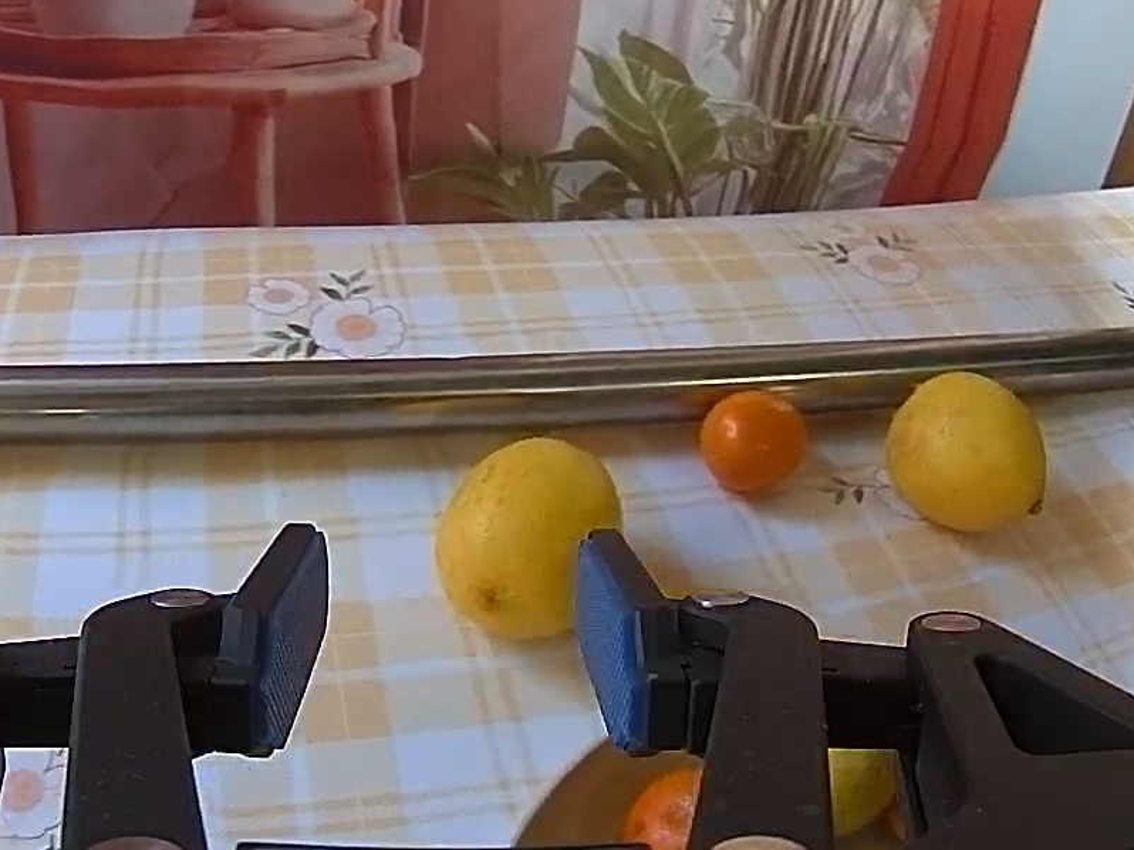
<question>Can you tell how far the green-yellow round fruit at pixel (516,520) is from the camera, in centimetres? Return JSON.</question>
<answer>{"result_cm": 29.1}</answer>
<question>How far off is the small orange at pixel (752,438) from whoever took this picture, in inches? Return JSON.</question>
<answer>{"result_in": 14.0}</answer>
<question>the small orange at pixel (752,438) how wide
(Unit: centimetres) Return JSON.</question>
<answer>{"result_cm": 3.8}</answer>
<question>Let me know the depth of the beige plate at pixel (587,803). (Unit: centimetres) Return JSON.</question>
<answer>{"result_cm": 24.3}</answer>
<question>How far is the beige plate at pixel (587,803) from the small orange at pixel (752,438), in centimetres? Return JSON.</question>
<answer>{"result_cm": 15.5}</answer>
